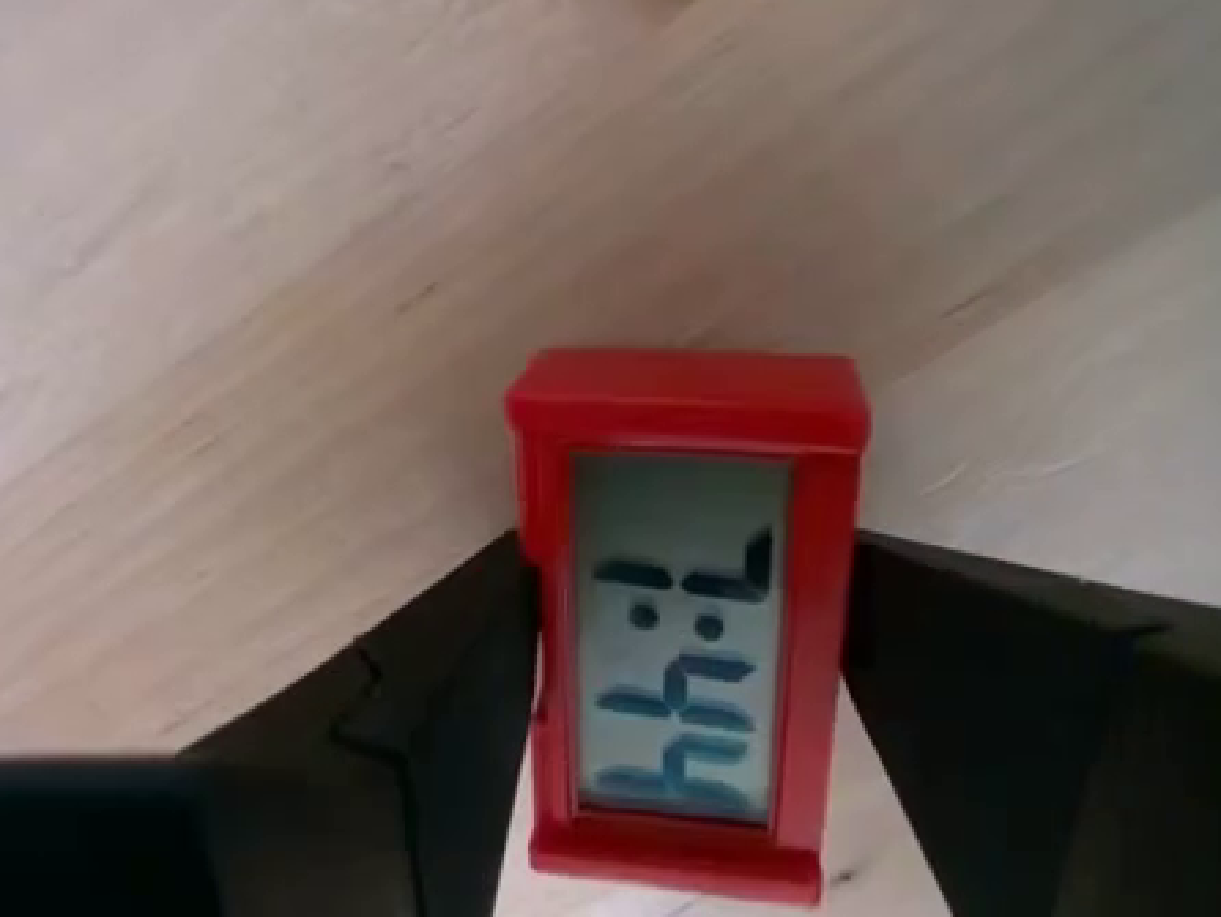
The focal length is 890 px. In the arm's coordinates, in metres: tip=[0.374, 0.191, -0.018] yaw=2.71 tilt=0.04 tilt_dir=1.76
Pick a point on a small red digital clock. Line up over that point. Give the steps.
Small red digital clock: pixel (688, 650)
Spot straight below the gripper: (696, 572)
Offset right in the picture ~ -0.003 m
Offset up in the picture ~ 0.000 m
Picture right, in the arm's axes = (cos(yaw), sin(yaw)) = (cos(2.71), sin(2.71)) = (-0.908, 0.418)
Picture up, in the arm's axes = (-sin(yaw), cos(yaw)) = (-0.418, -0.908)
Move = offset right * picture right + offset up * picture up = -0.003 * (-0.908, 0.418) + 0.000 * (-0.418, -0.908) = (0.003, -0.001) m
New position = tip + move = (0.374, 0.191) + (0.003, -0.001) = (0.377, 0.190) m
Distance to move = sqrt(0.003**2 + (-0.001)**2) = 0.003 m
Lined up before the move (within 0.02 m)? 0.003 < 0.02, so yes
